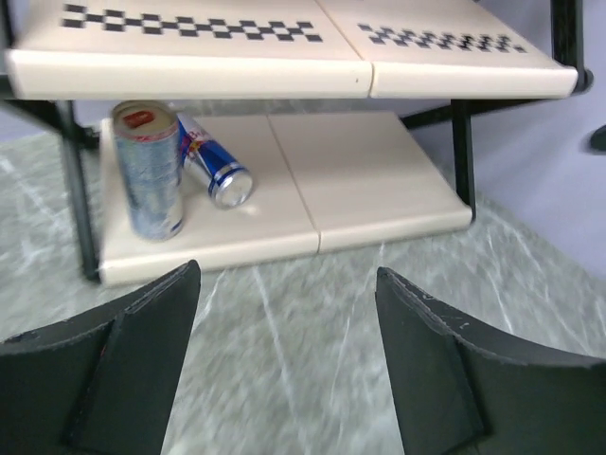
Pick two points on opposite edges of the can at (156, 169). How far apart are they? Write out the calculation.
Real size ≈ 5.0 cm
Opposite edges: (122, 172), (180, 168)
Apparent size = √((180 − 122)² + (172 − 168)²) = 58 px
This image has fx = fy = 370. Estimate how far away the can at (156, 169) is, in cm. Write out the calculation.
Distance = focal length × real size / apparent size = 370 × 5.0 / 58 = 31.9 cm
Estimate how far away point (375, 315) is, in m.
0.407
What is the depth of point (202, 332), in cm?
35.8
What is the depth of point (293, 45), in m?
0.283
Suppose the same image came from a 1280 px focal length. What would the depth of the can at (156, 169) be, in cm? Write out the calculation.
Distance = focal length × real size / apparent size = 1280 × 5.0 / 58 = 110.3 cm
